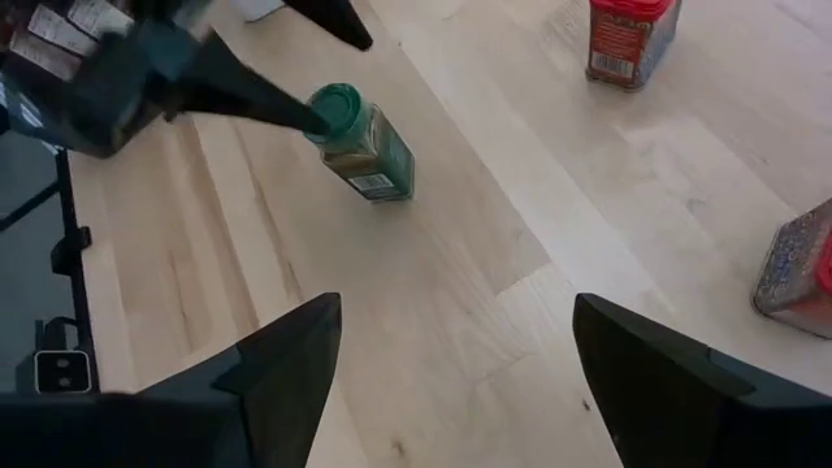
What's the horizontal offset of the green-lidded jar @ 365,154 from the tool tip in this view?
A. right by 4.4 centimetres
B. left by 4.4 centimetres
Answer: B
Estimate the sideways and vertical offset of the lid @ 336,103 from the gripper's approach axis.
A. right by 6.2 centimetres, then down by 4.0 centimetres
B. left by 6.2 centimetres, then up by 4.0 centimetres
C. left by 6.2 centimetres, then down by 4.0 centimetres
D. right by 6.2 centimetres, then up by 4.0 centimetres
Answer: B
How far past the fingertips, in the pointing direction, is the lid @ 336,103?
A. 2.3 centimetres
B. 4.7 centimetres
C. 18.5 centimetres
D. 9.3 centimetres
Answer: C
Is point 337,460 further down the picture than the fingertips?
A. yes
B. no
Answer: A
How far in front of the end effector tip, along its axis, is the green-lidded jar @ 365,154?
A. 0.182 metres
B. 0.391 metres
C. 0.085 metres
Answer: A
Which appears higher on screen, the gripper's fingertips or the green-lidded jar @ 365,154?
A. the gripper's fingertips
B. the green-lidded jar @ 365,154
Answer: B
